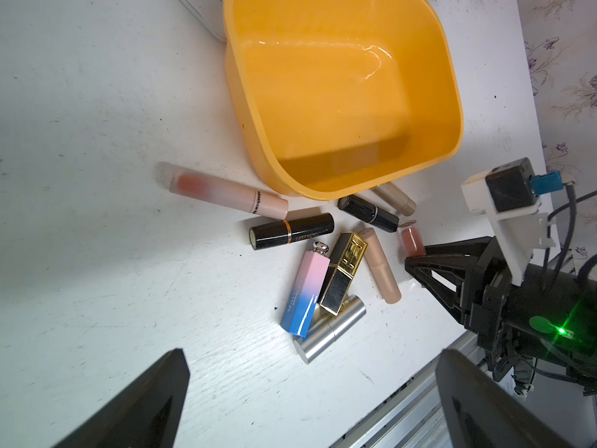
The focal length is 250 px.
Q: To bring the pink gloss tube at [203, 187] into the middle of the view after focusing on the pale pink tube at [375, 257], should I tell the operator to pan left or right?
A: Left.
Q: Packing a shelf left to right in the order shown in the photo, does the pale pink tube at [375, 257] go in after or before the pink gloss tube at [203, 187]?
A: After.
